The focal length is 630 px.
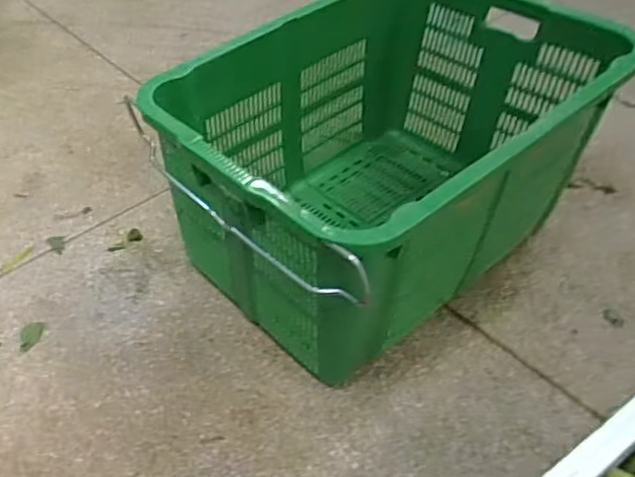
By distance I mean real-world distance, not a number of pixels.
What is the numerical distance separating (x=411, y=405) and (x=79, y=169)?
879 millimetres

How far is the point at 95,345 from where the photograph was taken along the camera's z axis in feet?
3.388

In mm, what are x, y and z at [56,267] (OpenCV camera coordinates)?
(-499, 57, 1153)

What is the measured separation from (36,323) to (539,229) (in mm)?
950

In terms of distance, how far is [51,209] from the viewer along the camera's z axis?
1275 mm

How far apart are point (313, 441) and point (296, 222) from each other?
1.198 ft

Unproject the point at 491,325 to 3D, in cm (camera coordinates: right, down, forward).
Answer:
(27.9, 14.4, 112.4)

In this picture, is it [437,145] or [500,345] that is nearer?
[500,345]

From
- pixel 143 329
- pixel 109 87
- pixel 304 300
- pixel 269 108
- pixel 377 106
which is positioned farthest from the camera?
pixel 109 87

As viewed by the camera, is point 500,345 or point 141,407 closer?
point 141,407

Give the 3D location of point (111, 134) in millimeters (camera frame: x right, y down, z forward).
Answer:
(-499, -254, 1481)

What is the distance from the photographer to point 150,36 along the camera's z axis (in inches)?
72.37

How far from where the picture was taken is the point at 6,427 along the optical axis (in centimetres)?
91.4

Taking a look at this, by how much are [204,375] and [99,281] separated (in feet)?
0.950

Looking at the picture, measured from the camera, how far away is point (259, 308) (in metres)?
1.032

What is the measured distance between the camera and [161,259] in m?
1.187

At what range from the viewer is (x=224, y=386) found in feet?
3.285

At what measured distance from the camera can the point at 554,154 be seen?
113.1cm

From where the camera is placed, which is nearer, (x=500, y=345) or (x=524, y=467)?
(x=524, y=467)

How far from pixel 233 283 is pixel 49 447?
39.0cm

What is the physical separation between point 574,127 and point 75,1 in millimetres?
1631

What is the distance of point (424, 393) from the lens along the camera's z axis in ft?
3.357

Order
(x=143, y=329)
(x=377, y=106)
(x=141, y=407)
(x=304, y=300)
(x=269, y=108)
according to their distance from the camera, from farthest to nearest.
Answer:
(x=377, y=106)
(x=269, y=108)
(x=143, y=329)
(x=141, y=407)
(x=304, y=300)
